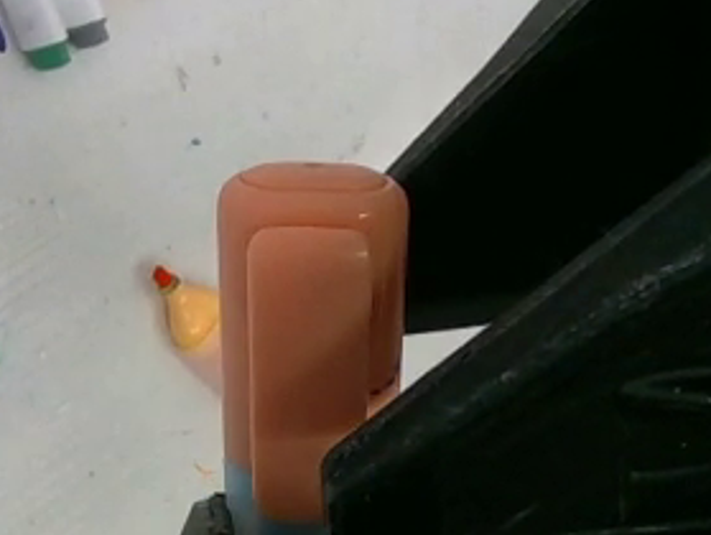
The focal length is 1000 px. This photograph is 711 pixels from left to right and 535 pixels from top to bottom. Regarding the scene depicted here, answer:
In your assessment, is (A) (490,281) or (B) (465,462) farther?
(A) (490,281)

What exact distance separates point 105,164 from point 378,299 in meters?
0.199

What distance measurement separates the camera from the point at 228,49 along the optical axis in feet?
1.084

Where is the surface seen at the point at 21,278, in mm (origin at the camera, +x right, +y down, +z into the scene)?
(-94, 4, 285)

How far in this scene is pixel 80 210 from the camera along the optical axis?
0.974 feet

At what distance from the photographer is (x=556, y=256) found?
0.143m

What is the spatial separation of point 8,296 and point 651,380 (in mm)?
234

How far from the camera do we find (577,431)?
0.087 meters

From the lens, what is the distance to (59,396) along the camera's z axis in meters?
0.297

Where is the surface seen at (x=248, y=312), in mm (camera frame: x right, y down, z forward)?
(-13, 5, 119)

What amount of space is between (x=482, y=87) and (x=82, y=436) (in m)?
0.213

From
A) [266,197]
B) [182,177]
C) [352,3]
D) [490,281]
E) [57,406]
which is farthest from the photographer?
[352,3]

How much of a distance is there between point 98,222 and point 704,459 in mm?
243

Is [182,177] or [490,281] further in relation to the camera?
[182,177]

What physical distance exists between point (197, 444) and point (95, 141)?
106mm

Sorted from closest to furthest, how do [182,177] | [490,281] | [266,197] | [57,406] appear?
[266,197]
[490,281]
[57,406]
[182,177]

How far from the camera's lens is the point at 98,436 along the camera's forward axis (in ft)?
1.009

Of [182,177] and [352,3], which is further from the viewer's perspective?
[352,3]

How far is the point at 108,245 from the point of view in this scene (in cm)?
30.4

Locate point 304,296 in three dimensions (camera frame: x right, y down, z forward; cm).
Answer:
(-0.6, 0.4, 11.8)

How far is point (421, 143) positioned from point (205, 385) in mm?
216

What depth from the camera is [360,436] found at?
10.1 centimetres

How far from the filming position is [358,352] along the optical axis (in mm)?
120
